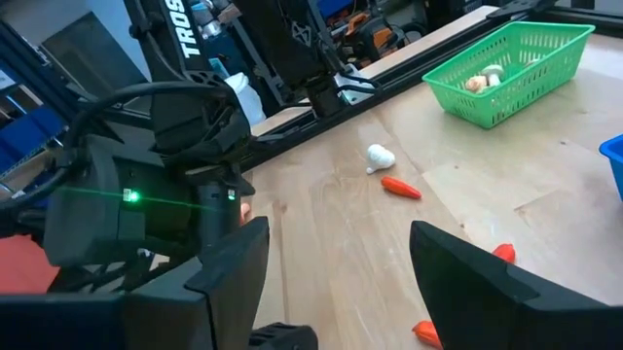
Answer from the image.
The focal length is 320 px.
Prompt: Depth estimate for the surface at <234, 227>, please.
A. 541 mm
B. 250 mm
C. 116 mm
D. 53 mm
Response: B

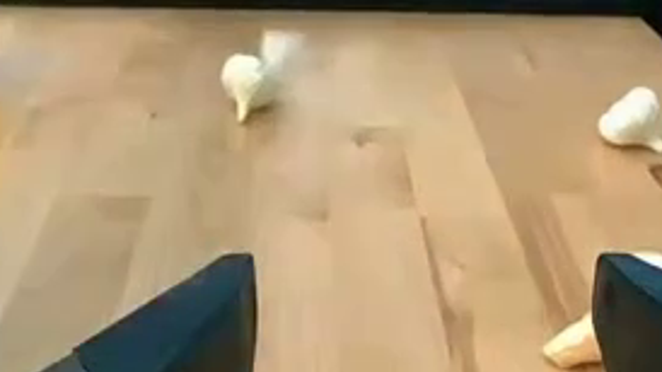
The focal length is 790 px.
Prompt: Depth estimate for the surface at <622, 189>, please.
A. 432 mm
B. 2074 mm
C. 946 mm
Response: A

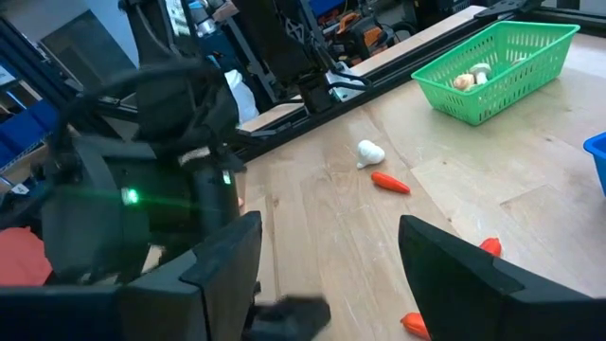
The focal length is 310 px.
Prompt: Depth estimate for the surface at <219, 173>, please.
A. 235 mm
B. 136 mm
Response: A

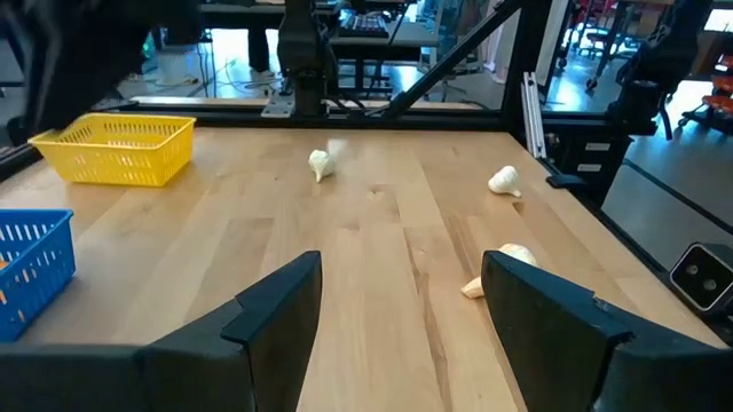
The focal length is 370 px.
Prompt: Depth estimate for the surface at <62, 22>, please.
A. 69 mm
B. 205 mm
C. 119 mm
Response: B

